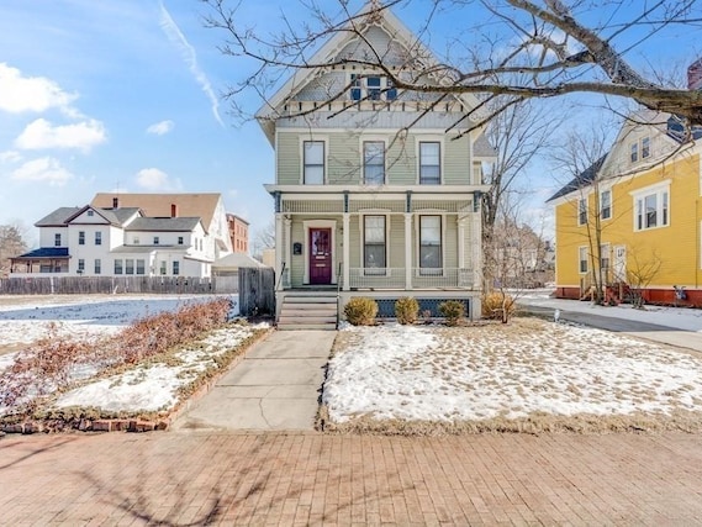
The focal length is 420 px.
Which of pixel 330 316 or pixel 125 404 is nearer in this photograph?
pixel 125 404

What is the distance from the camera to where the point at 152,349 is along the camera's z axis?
7.65m

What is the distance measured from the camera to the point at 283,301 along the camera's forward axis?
13.0 m

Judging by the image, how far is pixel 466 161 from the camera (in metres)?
14.8

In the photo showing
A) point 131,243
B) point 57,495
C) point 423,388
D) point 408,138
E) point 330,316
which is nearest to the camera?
point 57,495

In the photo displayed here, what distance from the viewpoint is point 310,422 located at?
4.95m

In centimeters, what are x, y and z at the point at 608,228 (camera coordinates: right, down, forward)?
(1416, -190, 2268)

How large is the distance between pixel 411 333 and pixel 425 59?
250 inches

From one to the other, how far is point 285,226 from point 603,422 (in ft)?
38.9

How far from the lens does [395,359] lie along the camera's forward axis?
7.45 m

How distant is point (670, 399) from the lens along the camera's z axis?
5.44m

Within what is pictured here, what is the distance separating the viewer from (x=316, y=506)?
3.21 meters

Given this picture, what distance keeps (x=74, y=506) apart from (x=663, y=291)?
23010 mm

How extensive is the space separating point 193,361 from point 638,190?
22151mm

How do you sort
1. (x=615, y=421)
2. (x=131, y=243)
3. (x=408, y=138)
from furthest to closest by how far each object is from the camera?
(x=131, y=243)
(x=408, y=138)
(x=615, y=421)

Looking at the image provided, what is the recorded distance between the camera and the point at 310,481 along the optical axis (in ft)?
11.7

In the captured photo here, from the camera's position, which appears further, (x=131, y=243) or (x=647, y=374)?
(x=131, y=243)

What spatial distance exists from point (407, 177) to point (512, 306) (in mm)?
5697

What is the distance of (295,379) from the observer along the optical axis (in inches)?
266

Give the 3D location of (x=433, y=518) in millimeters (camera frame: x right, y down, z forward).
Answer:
(607, 1873, 3045)

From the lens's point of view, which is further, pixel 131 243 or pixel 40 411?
pixel 131 243

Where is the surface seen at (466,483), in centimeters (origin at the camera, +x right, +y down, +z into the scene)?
(99, 187, 353)

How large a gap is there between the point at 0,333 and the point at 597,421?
1447 centimetres
